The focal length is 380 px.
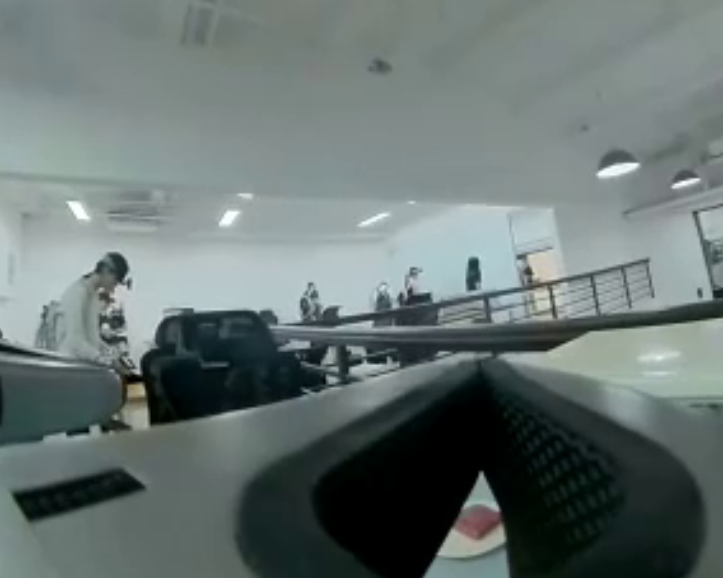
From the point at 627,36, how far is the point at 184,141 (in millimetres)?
4092

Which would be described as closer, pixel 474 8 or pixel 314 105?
pixel 474 8

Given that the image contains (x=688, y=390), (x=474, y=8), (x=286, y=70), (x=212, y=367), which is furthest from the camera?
(x=286, y=70)

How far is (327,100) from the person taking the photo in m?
3.22

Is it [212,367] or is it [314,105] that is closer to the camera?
[212,367]

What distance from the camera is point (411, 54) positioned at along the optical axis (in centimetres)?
317.3

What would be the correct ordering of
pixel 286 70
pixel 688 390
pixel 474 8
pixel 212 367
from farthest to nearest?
1. pixel 286 70
2. pixel 474 8
3. pixel 212 367
4. pixel 688 390

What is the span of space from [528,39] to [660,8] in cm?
129.9

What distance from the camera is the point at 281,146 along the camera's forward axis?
3.16 m

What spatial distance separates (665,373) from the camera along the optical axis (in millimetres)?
281

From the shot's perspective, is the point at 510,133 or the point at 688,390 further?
the point at 510,133

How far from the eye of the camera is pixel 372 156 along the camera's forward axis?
11.075ft

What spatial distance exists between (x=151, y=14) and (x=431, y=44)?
239.2 cm

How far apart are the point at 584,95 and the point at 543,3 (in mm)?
1485

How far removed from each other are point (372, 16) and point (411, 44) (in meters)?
0.49

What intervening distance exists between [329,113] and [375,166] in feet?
2.08

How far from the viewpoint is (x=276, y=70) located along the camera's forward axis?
3.10 meters

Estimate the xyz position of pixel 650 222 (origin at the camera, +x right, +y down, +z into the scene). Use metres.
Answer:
(3.974, -0.746, 4.299)

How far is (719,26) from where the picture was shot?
1.97 m

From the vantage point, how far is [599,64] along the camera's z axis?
292.2 centimetres

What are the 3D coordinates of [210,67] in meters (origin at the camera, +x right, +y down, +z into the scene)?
(-1.393, -1.757, 2.975)

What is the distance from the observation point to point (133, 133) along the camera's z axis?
287.9cm

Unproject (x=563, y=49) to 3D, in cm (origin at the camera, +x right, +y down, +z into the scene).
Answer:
(184.9, -226.2, 281.0)
